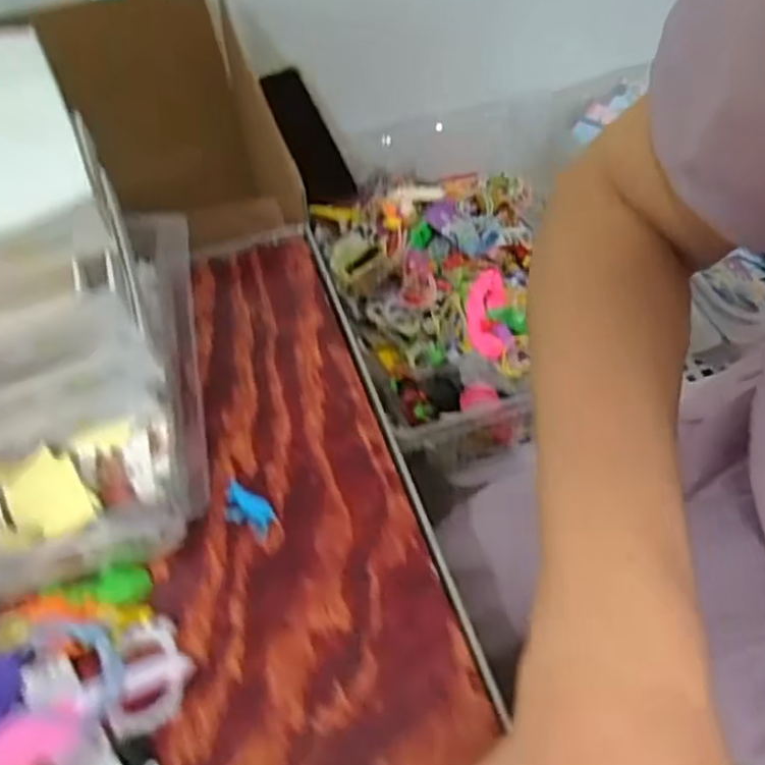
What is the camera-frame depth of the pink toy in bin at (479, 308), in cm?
74.7
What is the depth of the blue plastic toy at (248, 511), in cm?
37.7
